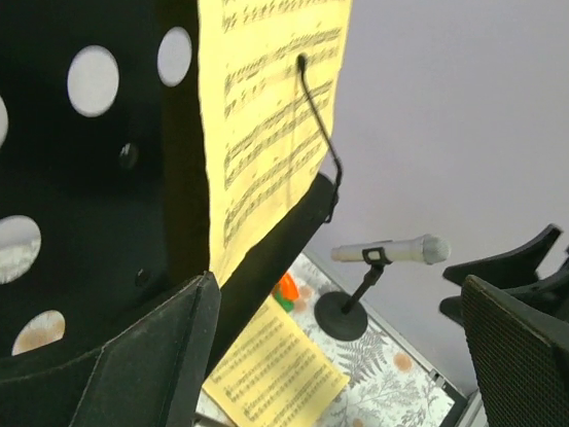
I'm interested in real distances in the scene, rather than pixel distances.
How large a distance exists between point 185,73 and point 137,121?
3.4cm

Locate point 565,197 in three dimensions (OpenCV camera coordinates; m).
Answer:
(0.446, -0.027, 0.649)

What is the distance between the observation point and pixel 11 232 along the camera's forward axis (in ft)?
0.498

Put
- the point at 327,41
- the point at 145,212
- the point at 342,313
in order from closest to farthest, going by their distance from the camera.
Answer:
the point at 145,212, the point at 327,41, the point at 342,313

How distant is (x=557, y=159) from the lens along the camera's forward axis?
642mm

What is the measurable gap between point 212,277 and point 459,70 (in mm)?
687

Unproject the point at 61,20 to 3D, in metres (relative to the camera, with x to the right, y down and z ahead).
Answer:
(-0.066, -0.057, 0.142)

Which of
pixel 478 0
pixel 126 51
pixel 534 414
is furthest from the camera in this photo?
pixel 478 0

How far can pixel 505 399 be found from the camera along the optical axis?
99 mm

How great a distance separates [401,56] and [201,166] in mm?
640

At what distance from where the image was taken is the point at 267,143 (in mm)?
299

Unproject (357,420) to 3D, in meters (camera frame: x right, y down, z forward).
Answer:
(0.125, 0.353, 0.735)

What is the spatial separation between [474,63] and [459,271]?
402 millimetres

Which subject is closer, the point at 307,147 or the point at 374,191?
the point at 307,147

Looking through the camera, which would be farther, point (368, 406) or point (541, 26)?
point (368, 406)

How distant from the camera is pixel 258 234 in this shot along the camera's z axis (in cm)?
32.9

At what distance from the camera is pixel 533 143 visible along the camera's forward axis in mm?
658

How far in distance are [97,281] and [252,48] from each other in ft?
0.449

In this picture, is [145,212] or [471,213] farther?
[471,213]

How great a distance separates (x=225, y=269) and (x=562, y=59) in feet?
1.969

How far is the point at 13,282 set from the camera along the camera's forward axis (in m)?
0.159

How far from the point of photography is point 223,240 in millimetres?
270

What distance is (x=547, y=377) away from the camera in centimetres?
7.7
